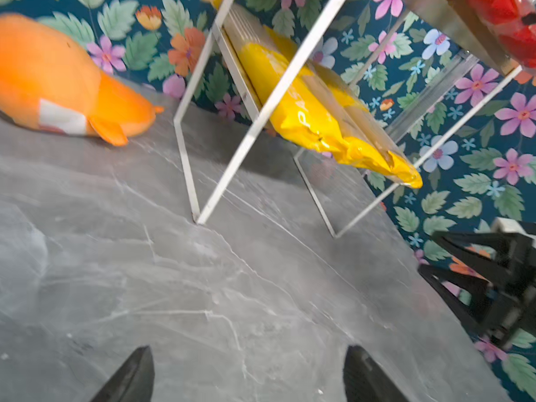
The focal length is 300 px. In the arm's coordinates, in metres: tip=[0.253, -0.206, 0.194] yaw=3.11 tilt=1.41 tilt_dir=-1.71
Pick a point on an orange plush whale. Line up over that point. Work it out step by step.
Orange plush whale: at (21, 64)
Going straight down, the gripper lands: below the image
Gap right in the image ≈ -0.186 m
Gap up in the image ≈ 0.245 m
Image right, in the arm's axes = (cos(yaw), sin(yaw)) = (cos(3.11), sin(3.11)) = (-1.000, 0.032)
Image up, in the arm's axes = (-sin(yaw), cos(yaw)) = (-0.032, -1.000)
Move = gap right × image right + gap up × image up = -0.186 × (-1.000, 0.032) + 0.245 × (-0.032, -1.000) = (0.178, -0.251) m
Goal = tip + move = (0.253, -0.206) + (0.178, -0.251) = (0.431, -0.457) m
Distance to move = √(0.178² + (-0.251)²) = 0.308 m
Lined up to begin with (within 0.02 m)? 0.308 ≥ 0.02, so no
